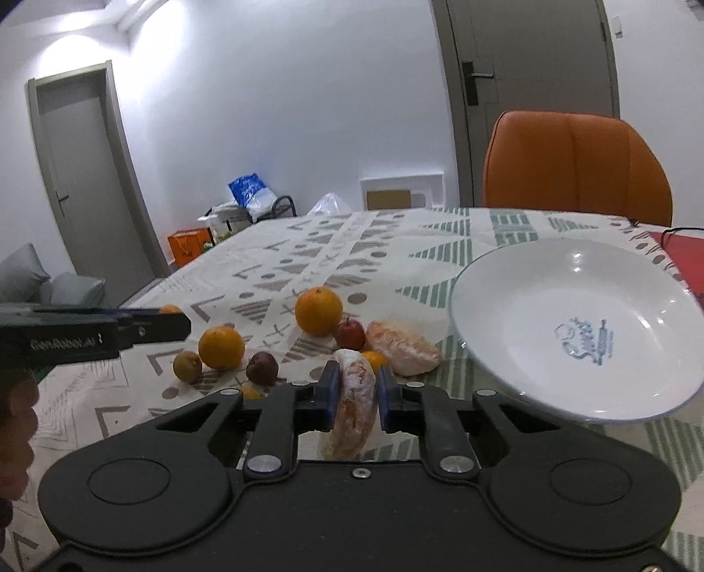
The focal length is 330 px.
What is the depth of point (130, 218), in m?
2.236
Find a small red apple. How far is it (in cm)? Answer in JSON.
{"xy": [351, 334], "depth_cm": 24.7}
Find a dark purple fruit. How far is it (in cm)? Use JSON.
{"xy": [262, 369], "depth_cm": 22.4}
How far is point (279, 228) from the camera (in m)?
0.572
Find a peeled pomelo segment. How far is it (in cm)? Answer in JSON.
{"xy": [354, 402], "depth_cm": 11.8}
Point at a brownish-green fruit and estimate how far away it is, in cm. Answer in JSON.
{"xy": [187, 366], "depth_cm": 23.9}
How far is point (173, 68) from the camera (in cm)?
169.9
